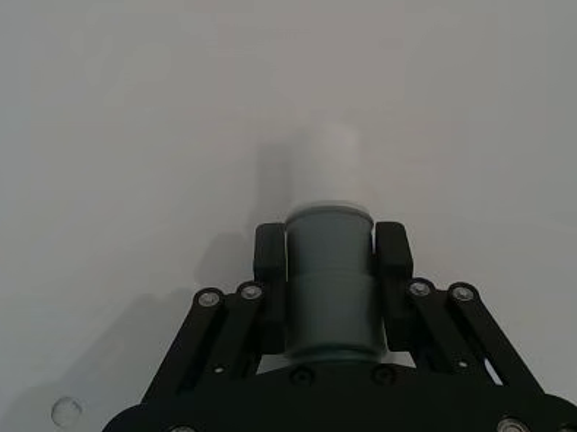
**Question:** Please determine whether the spot at pixel (x=214, y=272) is closer to the camera than the spot at pixel (x=392, y=12).
**Answer:** yes

**Question:** Please tell me the depth of the spot at pixel (x=554, y=15) as seen from the camera. (in centimetres) A rough figure will do.
**Answer:** 22

**Question:** Estimate the real-world distance between the spot at pixel (x=276, y=324) and the spot at pixel (x=97, y=38). (in centimetres) A rough figure will do.
**Answer:** 14

**Question:** Please determine how far apart the spot at pixel (x=111, y=104) and the spot at pixel (x=157, y=164) are. (in centimetres) A rough figure will do.
**Answer:** 3

**Question:** please estimate depth for the spot at pixel (x=97, y=38)
(in centimetres) A rough figure will do.
**Answer:** 21

